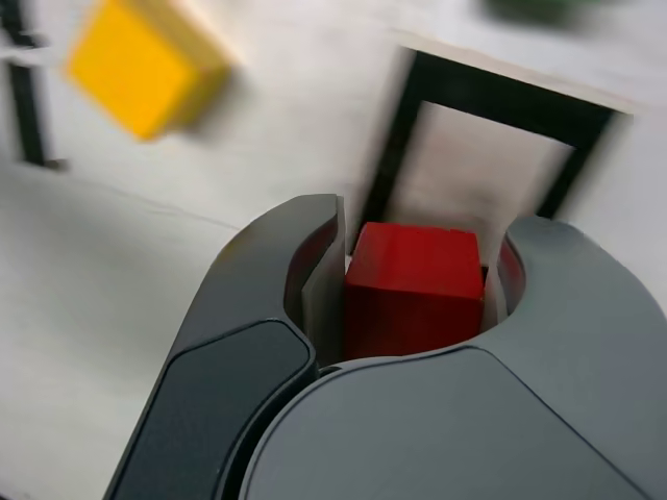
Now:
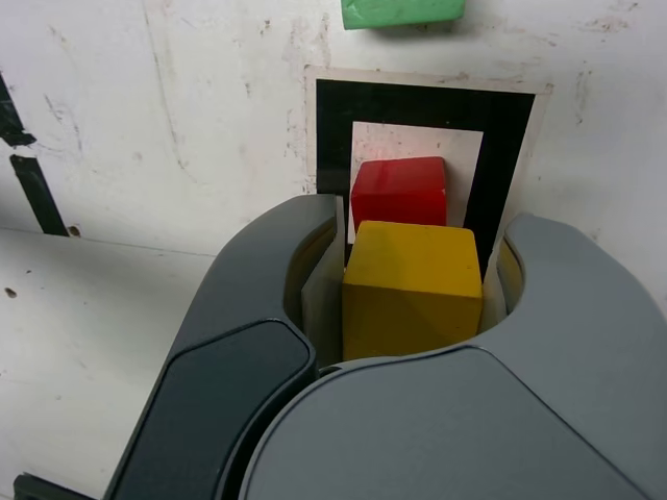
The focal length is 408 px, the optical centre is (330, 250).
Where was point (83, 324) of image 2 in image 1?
[41, 280]
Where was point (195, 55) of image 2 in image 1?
out of view
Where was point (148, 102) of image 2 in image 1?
[207, 31]
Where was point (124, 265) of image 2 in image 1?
[116, 217]
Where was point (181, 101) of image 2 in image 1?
[247, 38]
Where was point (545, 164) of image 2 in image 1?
[613, 186]
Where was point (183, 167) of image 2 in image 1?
[226, 114]
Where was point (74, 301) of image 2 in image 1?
[38, 251]
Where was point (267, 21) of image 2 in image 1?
out of view
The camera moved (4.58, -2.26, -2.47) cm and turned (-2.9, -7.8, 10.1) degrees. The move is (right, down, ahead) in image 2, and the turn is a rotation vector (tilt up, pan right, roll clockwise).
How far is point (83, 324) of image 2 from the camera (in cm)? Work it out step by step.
Same point in image 1: (41, 280)
Lens distortion: small
Corrected for the turn = (41, 280) rotated by (2.9, 7.8, -10.1) degrees = (125, 299)
Disparity in x = 125 − 83 = 42 px
Pixels from centre = 125 − 330 = -205 px
Depth = (focal length × move right − pixels from centre × move ahead) / disparity = (408 × 4.58 − (-205) × (-2.47)) / 42 = (1868.64 − 506.35) / 42 = 1362.29 / 42 = 32.4 cm
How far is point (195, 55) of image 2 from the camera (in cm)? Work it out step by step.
Same point in image 1: out of view, so can't triangulate
Depth ≈ 19.0 cm
